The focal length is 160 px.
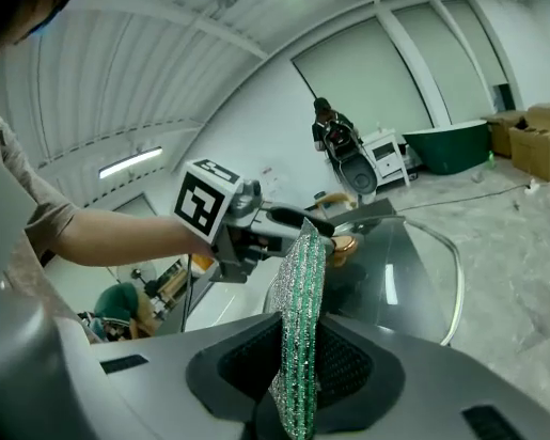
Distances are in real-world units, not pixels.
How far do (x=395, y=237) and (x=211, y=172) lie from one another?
0.282m

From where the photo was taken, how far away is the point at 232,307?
0.514m

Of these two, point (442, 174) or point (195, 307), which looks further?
point (442, 174)

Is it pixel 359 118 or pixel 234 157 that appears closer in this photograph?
pixel 359 118

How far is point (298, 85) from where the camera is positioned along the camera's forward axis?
2.245m

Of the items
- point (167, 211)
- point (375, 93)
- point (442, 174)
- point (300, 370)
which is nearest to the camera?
point (300, 370)

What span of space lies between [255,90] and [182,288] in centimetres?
413.4

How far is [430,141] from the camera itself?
131.9 cm

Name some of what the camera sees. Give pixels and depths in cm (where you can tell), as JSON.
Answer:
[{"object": "sponge", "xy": [301, 307], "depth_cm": 7.3}, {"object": "lid", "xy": [406, 265]}, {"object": "knob", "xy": [345, 246], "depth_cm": 17.3}]

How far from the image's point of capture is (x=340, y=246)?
0.175 meters

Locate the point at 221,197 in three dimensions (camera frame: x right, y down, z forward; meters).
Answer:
(-0.053, -0.023, 0.160)

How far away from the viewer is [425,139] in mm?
1362

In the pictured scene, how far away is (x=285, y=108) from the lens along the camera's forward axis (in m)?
2.489

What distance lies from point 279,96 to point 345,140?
171.5 centimetres

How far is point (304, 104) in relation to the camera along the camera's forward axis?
7.714 feet

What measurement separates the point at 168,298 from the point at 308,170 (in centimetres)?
377.6

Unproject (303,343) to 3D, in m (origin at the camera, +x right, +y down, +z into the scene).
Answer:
(0.013, 0.064, 0.069)

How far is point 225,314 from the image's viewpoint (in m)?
0.488
